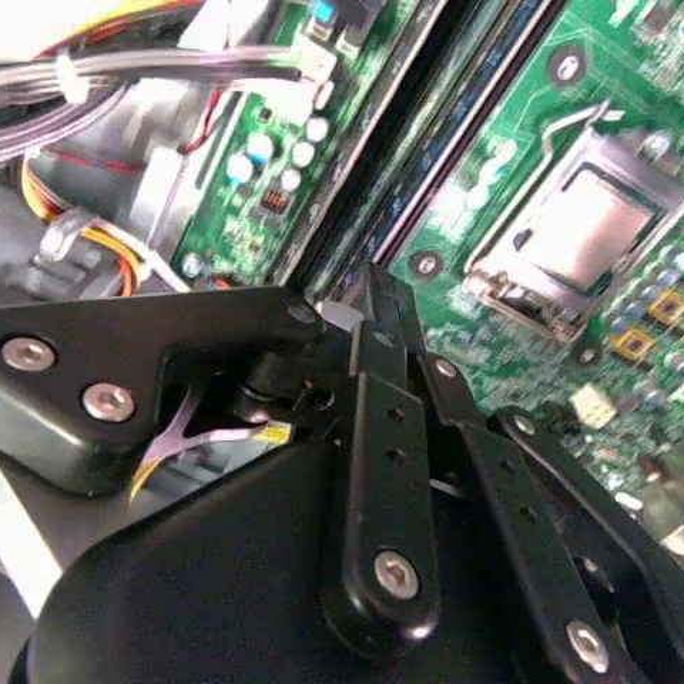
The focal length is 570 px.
Question: If the motherboard at (597,264) were nudged away from the picture's centre line, which way would it travel, right or left?
Answer: right

Question: When adding a border on one side to centre the processor socket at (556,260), which side gets the border, left or right?
Answer: right

Question: Say someone nudges the processor socket straight away from the middle of the picture. Would it slide right or left?
Answer: right

